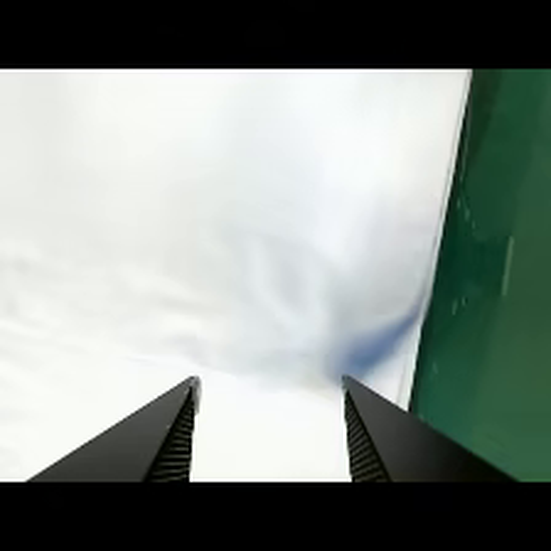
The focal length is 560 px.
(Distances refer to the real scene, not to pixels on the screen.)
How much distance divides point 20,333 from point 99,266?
0.062m

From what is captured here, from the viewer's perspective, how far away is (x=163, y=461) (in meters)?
0.132

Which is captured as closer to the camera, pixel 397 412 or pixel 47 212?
pixel 397 412

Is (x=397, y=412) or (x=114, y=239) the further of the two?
(x=114, y=239)

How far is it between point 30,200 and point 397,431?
20.8cm

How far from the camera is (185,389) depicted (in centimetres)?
15.5

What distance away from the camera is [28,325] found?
11.36 inches

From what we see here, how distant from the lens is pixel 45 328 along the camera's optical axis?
0.941ft

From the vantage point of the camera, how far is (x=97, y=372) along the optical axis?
0.947 ft

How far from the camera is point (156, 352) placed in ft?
0.908

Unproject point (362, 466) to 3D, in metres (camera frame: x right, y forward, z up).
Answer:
(0.032, 0.144, -0.041)

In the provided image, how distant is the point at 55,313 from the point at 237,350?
94mm

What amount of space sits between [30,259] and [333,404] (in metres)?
0.161

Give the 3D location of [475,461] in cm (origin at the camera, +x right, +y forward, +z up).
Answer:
(4.6, 11.0, -3.0)

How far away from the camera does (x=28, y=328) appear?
0.949 feet

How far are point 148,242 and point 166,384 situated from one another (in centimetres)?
7.3

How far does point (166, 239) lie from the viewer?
10.03 inches

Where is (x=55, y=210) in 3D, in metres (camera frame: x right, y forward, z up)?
(-0.086, 0.263, 0.045)

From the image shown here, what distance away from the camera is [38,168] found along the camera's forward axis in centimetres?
25.8
